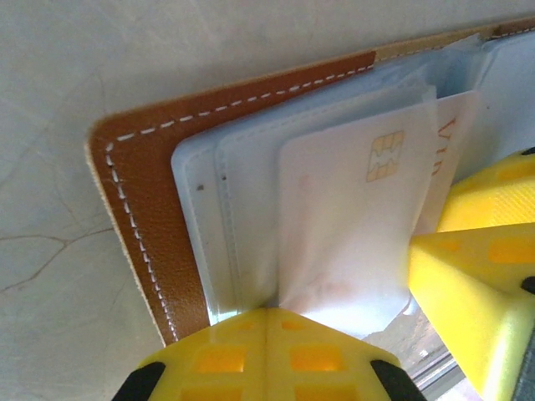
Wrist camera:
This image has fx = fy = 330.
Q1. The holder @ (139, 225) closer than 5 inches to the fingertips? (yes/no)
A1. Yes.

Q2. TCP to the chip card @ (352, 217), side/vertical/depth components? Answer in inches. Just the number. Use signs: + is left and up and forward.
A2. [-0.8, +1.3, +0.1]

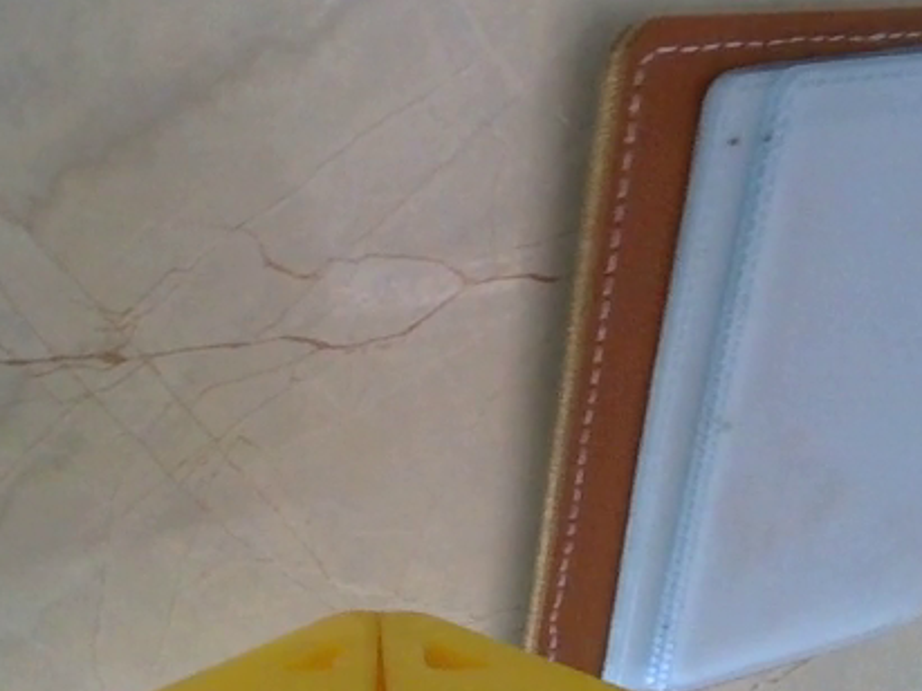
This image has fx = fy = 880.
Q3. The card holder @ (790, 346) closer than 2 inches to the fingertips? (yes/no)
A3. No.

